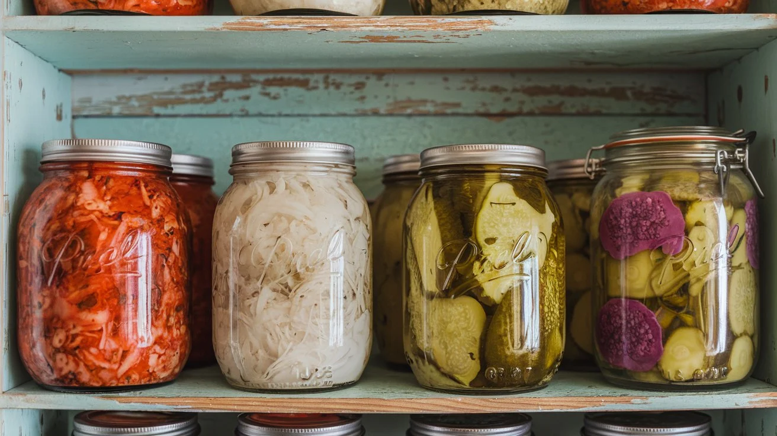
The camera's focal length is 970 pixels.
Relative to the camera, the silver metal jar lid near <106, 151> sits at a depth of 65.8 cm.
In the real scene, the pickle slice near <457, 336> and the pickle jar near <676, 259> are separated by 15.4 cm, point to point.
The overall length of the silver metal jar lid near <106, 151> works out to 8.9 cm.
